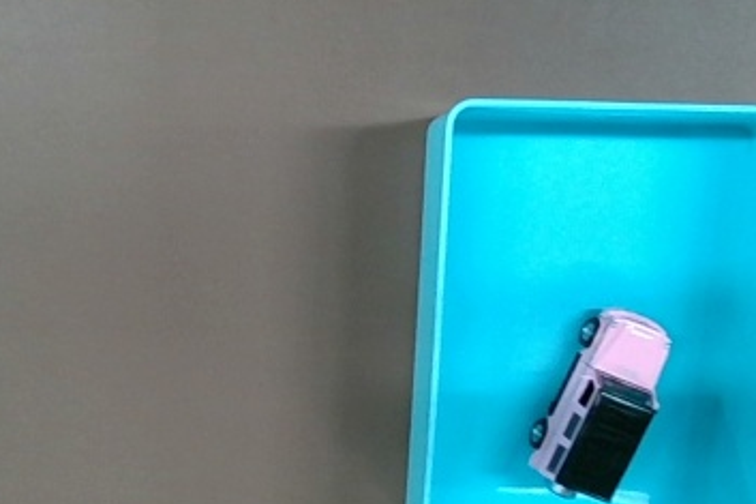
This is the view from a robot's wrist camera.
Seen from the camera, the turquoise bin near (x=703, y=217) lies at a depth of 0.541m.
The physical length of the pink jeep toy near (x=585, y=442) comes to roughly 0.124m.
